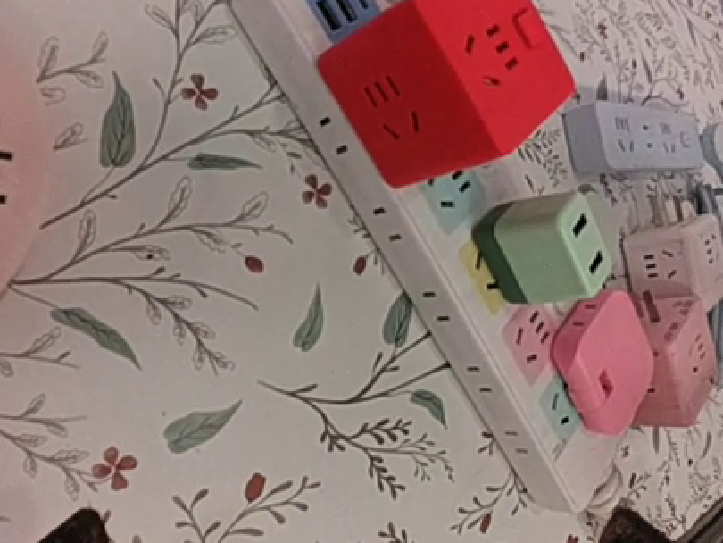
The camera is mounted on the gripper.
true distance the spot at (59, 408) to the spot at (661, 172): 16.3 inches
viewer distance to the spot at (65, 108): 7.4 inches
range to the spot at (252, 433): 8.7 inches
